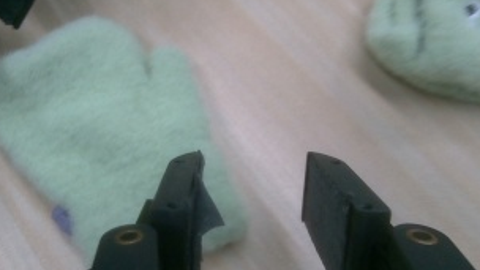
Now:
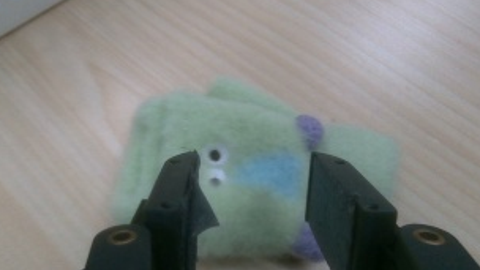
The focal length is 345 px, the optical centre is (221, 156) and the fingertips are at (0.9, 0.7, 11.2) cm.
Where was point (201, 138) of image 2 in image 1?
out of view
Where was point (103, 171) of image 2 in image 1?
[342, 22]
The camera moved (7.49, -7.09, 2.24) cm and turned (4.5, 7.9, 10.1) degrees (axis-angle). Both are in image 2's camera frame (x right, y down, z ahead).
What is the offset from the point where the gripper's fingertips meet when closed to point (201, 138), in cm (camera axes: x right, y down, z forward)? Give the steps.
Match in image 1: out of view, so can't triangulate
Estimated depth ≈ 13.7 cm
Right of the camera = (x - centre x) × depth / focal length = (201 - 221) × 13.7 / 345 = -0.8 cm
Down from the camera = (y - centre y) × depth / focal length = (138 - 156) × 13.7 / 345 = -0.7 cm
From the fingertips = (right, down, depth) - fingertips = (-0.8, -0.7, 13.7) - (0.9, 0.7, 11.2) = (-1.7, -1.4, 2.5) cm
Would the fingertips close on that exact spot? no
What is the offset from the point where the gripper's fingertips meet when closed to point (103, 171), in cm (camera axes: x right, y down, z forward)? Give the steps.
Match in image 1: (342, 22)
Lens distortion: small
Corrected for the turn = (342, 22) rotated by (-4.5, -7.9, -10.1) degrees = (267, 42)
Parallax in x = 267 - 103 = 164 px
Pixels from centre = 267 - 221 = 46 px
Depth = (focal length × move right - pixels from centre × move ahead) / parallax = (345 × 7.49 - 46 × 2.24) / 164 = (2584.05 - 103.04) / 164 = 2481.01 / 164 = 15.1 cm
Right of the camera = (x - centre x) × depth / focal length = (103 - 221) × 15.1 / 345 = -5.2 cm
Down from the camera = (y - centre y) × depth / focal length = (171 - 156) × 15.1 / 345 = 0.7 cm
From the fingertips = (right, down, depth) - fingertips = (-5.2, 0.7, 15.1) - (0.9, 0.7, 11.2) = (-6.1, 0.0, 3.9) cm
Would the fingertips close on that exact spot? no
